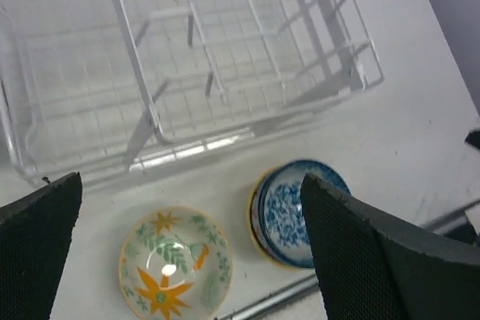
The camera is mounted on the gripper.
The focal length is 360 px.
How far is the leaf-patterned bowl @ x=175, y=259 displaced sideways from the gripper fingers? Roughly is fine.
Left: 1 inch.
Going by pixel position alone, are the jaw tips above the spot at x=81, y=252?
Yes.
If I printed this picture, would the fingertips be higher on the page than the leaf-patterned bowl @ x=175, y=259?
Yes.
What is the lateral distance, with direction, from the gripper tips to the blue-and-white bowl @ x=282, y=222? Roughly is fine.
Right: 4 inches.
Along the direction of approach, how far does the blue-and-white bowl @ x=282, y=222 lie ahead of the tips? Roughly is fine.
About 5 inches.
